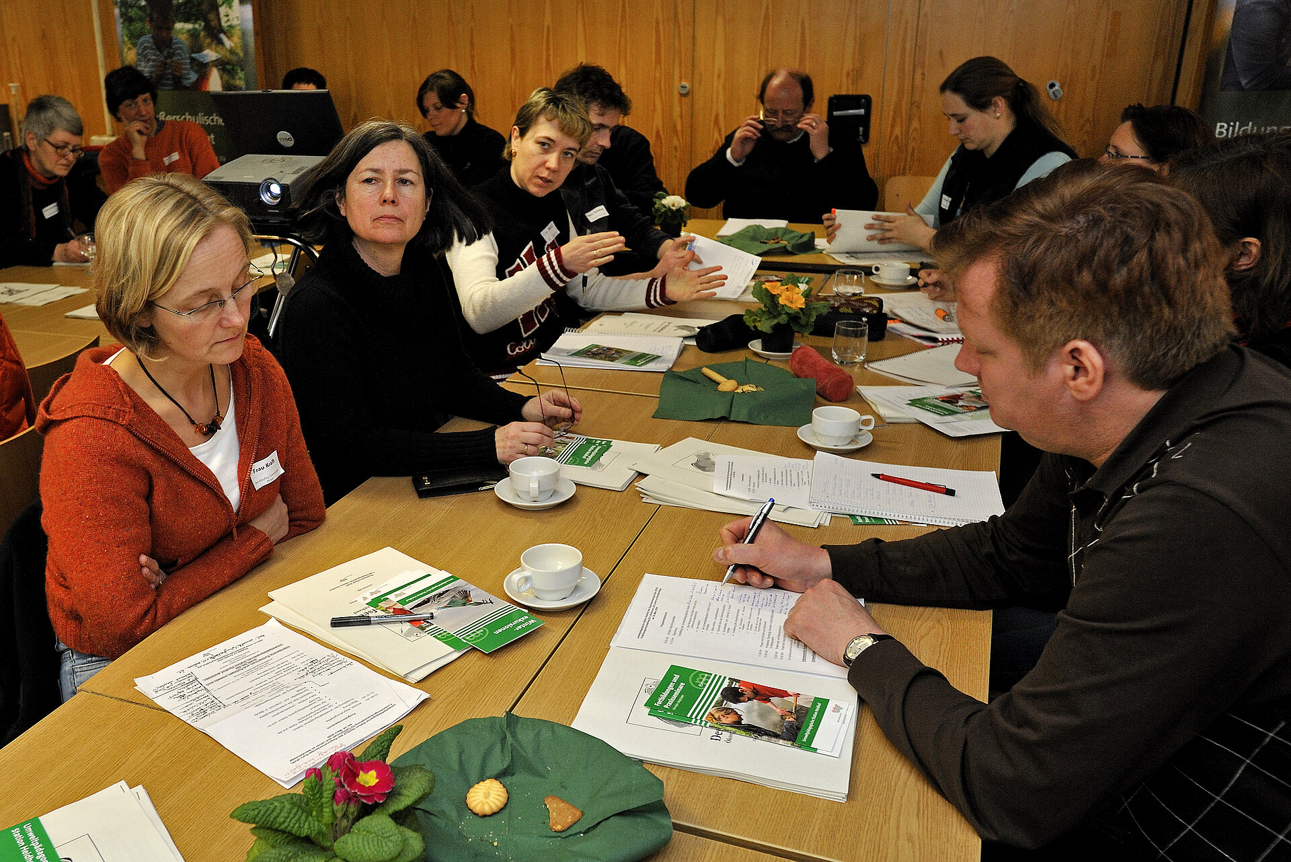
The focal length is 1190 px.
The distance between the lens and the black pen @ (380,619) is 1.592 m.
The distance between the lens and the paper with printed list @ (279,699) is 1.442 m.
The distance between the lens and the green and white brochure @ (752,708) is 1.428 m.
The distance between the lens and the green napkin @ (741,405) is 2.394 m.
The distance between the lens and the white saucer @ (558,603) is 1.630 m.
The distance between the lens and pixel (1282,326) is 1.895 m.
